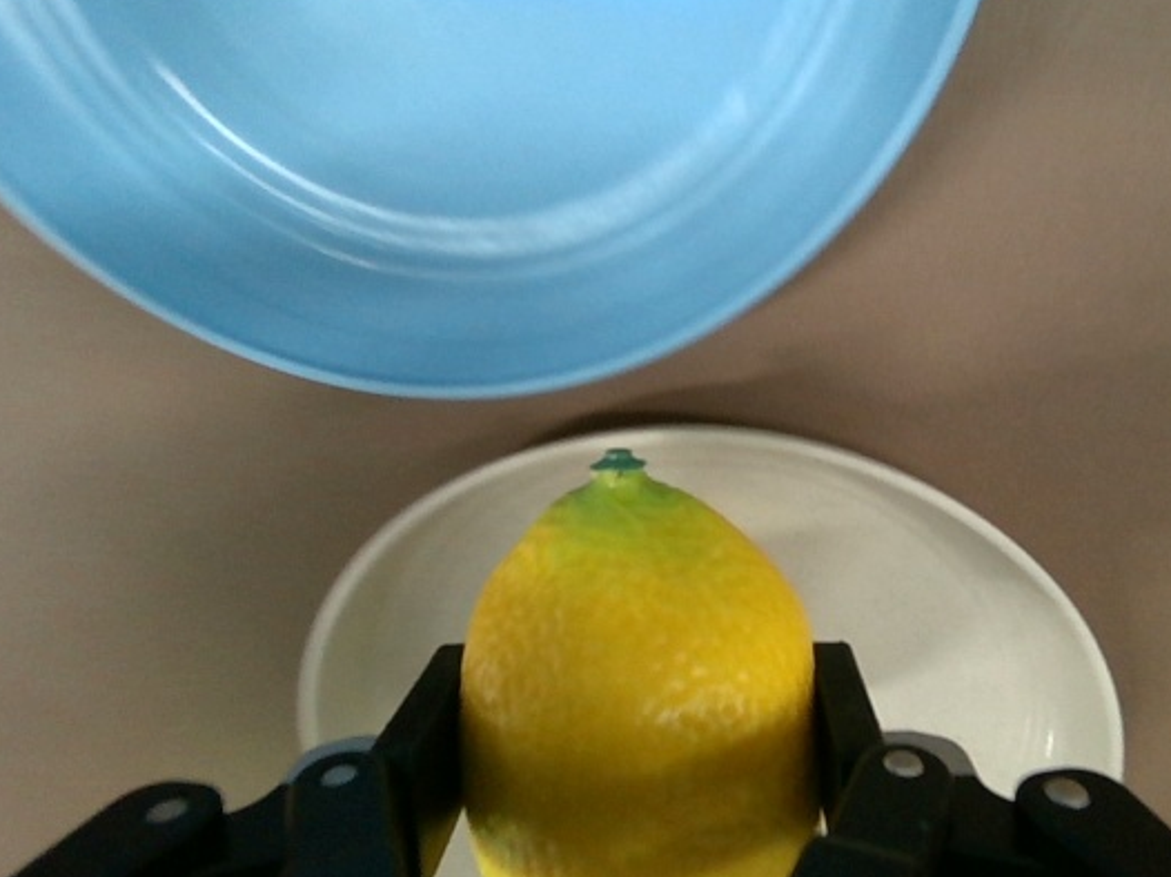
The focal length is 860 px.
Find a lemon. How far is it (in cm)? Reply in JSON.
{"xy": [640, 737], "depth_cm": 11.4}
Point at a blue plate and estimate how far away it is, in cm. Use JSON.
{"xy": [457, 112], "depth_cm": 16.0}
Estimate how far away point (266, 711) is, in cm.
24.4
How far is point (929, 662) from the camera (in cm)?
19.9
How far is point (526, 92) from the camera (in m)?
0.158
